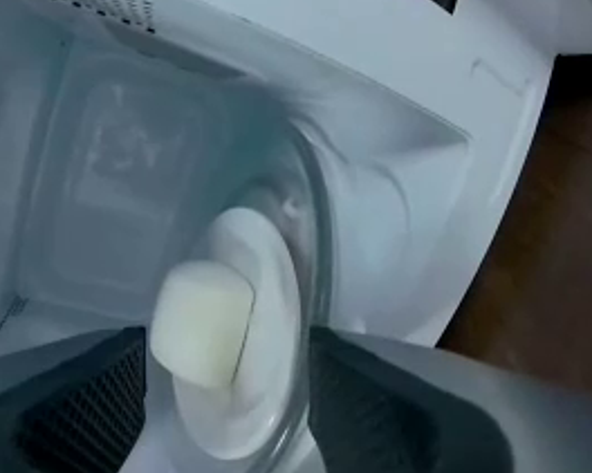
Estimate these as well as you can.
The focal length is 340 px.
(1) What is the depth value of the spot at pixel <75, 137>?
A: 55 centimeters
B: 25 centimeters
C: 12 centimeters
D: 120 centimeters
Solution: B
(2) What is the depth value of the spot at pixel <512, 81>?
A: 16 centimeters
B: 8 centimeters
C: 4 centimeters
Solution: B
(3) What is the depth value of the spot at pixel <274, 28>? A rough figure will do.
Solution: 6 centimeters.
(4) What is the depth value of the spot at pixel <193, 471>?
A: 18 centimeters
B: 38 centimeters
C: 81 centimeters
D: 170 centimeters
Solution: A
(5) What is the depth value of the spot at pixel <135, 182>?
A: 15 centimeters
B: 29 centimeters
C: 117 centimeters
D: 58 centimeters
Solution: B
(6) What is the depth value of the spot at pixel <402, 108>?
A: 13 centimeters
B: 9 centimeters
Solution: B
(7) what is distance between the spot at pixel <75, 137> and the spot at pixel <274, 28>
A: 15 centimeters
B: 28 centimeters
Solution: B
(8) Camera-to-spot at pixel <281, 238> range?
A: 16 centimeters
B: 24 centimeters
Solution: A
